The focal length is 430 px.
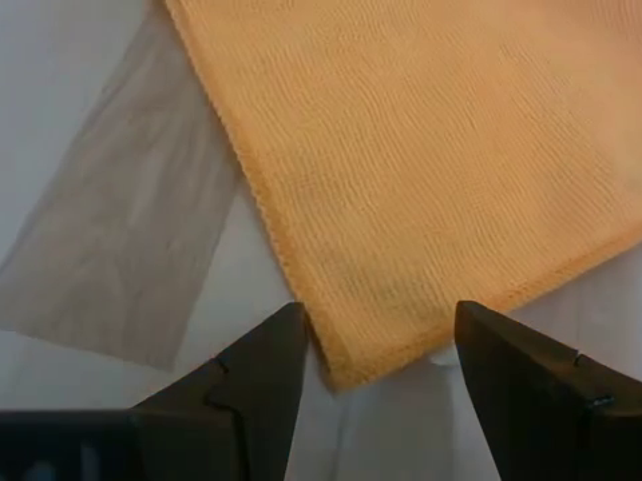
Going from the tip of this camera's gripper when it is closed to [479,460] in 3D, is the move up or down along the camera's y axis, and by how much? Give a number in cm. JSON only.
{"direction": "down", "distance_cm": 3.6}

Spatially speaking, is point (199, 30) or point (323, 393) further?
point (199, 30)

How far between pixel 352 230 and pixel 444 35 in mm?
78

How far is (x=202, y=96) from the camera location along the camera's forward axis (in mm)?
128

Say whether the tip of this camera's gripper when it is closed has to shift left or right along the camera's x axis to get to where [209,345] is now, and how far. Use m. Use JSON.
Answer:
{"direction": "left", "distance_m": 0.041}

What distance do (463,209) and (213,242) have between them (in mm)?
71

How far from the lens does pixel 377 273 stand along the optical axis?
115mm

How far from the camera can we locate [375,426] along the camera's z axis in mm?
104

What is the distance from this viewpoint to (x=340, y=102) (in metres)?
0.130

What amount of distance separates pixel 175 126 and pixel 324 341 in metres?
0.072

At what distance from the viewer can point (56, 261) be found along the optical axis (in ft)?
0.344

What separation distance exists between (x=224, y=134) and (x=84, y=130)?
36 millimetres

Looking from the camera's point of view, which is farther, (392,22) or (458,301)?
(392,22)

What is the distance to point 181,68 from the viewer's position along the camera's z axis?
0.425 ft

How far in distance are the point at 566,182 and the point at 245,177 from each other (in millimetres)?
99

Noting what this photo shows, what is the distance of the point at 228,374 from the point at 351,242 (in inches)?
2.28

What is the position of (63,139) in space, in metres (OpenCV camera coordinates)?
(-0.067, -0.026, 0.115)

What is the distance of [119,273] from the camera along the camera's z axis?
107mm

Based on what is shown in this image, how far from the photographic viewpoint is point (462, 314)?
0.325ft

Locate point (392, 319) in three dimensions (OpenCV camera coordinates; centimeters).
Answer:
(1.9, 2.1, 11.2)

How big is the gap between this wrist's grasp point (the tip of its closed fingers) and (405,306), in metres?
0.010

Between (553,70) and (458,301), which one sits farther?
(553,70)

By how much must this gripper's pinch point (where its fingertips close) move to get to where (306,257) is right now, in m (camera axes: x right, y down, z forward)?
(-0.018, -0.014, 0.006)

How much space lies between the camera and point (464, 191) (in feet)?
0.418

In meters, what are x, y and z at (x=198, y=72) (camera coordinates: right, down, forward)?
(-0.036, -0.049, 0.128)
